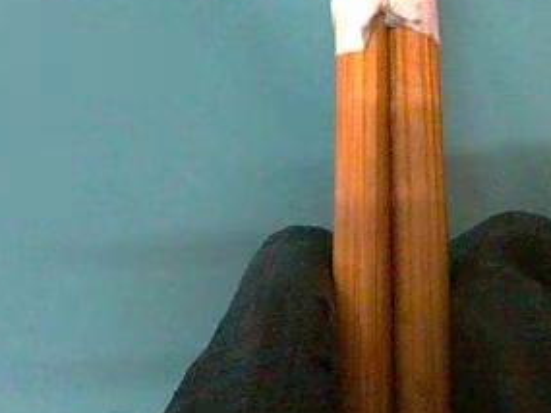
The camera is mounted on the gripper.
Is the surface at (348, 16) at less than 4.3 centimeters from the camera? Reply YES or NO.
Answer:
NO
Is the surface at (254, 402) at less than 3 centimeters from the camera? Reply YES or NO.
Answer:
NO
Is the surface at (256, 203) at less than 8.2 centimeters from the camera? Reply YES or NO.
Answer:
NO
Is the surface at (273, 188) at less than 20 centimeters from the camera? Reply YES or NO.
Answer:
YES
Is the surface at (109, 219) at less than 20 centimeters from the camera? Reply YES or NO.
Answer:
YES
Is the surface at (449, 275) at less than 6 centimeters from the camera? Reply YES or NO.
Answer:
NO
